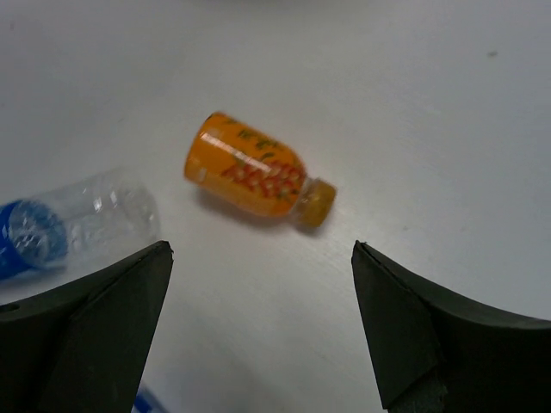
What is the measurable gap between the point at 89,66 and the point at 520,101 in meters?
0.439

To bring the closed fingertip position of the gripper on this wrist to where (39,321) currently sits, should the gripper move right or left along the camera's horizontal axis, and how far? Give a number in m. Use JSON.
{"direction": "left", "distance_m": 0.041}

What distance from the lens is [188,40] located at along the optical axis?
1.191ft

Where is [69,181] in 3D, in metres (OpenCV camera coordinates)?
(-0.206, -0.031, 0.334)

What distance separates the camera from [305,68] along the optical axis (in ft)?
1.116

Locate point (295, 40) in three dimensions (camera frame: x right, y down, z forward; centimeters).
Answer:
(2.1, -17.9, 35.0)

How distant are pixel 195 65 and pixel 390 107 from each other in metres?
0.205

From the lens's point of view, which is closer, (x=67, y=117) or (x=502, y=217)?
(x=502, y=217)

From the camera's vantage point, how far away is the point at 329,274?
0.287 meters

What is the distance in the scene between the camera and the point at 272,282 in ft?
0.951

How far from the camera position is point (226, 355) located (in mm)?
278

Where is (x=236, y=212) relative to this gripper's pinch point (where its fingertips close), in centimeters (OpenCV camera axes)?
(-3.0, -1.6, 15.9)

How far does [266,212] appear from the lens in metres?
0.265

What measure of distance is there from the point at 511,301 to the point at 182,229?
0.284 metres

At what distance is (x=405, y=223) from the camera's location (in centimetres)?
29.2

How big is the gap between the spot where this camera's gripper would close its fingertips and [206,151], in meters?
0.125

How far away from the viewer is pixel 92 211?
1.057 feet

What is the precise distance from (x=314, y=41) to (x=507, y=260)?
273 millimetres

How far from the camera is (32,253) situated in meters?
0.273

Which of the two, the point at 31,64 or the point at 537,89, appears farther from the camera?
the point at 31,64

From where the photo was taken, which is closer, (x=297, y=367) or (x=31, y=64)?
(x=297, y=367)

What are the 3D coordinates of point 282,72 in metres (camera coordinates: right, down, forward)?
(0.007, -0.141, 0.342)

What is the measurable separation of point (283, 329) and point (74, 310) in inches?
8.71

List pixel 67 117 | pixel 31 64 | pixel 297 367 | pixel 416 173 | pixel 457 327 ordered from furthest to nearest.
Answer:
pixel 31 64
pixel 67 117
pixel 416 173
pixel 297 367
pixel 457 327

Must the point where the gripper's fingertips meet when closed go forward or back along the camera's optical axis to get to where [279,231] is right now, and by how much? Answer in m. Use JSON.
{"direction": "forward", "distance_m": 0.151}

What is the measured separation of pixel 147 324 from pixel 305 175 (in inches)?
6.95

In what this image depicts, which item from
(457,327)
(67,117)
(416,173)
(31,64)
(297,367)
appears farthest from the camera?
(31,64)
